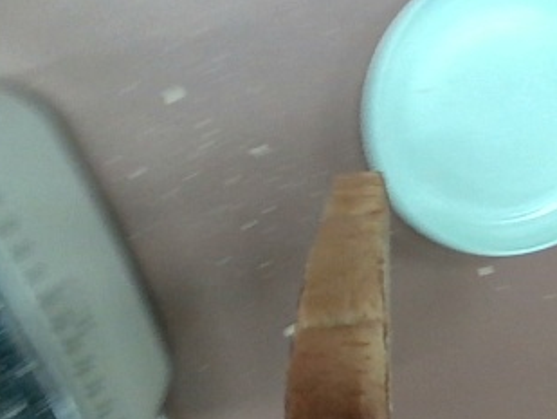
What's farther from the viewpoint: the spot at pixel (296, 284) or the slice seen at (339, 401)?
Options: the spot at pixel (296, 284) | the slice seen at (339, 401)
the spot at pixel (296, 284)
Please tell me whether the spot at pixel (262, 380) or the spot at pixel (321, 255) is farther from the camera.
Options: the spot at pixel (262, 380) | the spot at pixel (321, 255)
the spot at pixel (262, 380)
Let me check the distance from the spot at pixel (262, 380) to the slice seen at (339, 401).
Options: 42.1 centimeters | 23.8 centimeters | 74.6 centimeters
42.1 centimeters
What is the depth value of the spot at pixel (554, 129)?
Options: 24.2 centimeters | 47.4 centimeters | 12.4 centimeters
47.4 centimeters
